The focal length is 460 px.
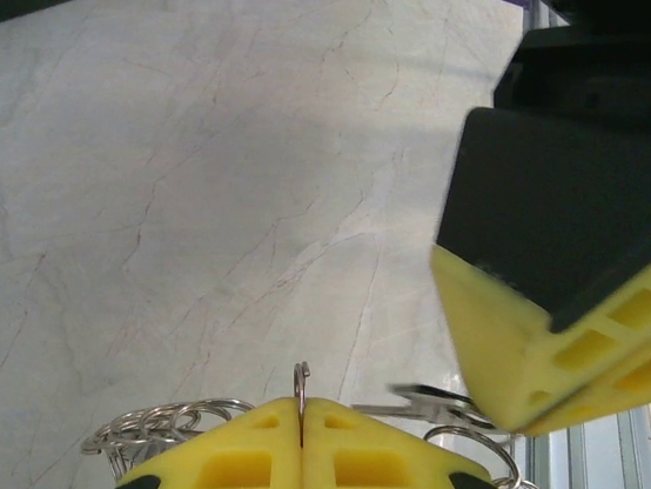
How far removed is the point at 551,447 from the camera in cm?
25.1

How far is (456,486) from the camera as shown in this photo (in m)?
0.061

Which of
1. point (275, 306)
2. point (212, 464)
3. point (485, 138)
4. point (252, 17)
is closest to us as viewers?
point (212, 464)

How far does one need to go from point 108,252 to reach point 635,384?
25.7cm

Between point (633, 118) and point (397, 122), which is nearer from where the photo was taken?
point (633, 118)

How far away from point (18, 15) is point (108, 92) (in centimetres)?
12.1

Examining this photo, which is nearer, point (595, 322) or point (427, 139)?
point (595, 322)

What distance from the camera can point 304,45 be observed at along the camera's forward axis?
1.378 feet

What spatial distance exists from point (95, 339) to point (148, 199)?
98 mm

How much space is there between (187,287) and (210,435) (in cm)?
19.8

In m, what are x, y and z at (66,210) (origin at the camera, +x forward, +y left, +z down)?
(0.276, 0.160, -0.021)

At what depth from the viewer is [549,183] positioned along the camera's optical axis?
0.085 m

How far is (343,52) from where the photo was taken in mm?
424

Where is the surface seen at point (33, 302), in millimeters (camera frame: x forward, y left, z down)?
(240, 159, 32)

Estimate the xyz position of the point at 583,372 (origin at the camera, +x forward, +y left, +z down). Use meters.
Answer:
(0.089, -0.049, 0.024)

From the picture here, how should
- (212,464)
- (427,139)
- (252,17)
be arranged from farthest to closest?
(252,17)
(427,139)
(212,464)

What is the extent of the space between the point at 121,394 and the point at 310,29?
0.360m

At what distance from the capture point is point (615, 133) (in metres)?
0.077

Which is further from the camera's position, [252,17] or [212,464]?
[252,17]

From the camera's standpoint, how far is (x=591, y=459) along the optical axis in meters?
0.251

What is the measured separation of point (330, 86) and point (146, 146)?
0.164 m

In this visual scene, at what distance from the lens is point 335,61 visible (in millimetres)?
414

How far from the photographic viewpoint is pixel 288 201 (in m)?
0.312
